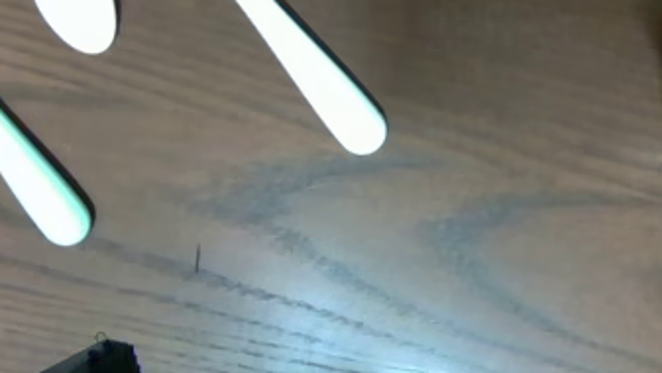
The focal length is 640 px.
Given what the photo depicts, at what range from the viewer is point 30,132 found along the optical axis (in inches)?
12.43

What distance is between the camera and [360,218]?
0.981 feet

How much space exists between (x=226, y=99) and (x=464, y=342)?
158 mm

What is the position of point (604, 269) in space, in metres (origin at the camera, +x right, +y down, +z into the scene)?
(0.128, 0.040, 0.286)

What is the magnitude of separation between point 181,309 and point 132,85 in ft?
0.35

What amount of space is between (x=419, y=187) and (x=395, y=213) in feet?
0.05

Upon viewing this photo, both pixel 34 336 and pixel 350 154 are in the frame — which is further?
pixel 34 336

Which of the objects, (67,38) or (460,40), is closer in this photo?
(460,40)

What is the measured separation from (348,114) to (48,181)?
0.458ft

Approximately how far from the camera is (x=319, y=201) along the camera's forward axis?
30.1 centimetres

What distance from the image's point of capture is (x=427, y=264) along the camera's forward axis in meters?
0.30

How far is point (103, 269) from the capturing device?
31.6 centimetres

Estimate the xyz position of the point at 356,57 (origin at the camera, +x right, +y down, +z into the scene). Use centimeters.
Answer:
(1.3, -5.9, 29.4)

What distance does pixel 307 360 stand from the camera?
12.10 inches

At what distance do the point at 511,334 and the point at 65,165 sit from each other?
221mm

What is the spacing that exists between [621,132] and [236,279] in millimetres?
192

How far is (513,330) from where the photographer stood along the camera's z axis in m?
0.29

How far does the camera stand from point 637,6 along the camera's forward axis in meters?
0.28

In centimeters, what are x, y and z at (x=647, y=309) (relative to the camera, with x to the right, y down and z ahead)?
(14.9, 5.9, 28.5)

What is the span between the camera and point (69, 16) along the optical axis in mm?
307

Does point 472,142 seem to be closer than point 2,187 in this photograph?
Yes
